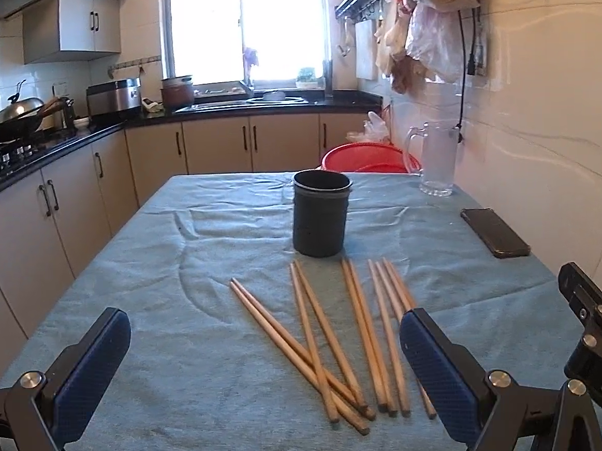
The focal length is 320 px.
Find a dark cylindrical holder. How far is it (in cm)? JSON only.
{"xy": [321, 213], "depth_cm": 40.0}
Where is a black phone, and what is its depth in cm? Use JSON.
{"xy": [494, 232], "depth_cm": 44.1}
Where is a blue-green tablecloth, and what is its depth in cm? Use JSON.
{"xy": [191, 246], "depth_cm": 46.2}
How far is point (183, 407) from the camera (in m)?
0.22
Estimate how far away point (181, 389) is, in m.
0.24
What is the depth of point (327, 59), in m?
1.88
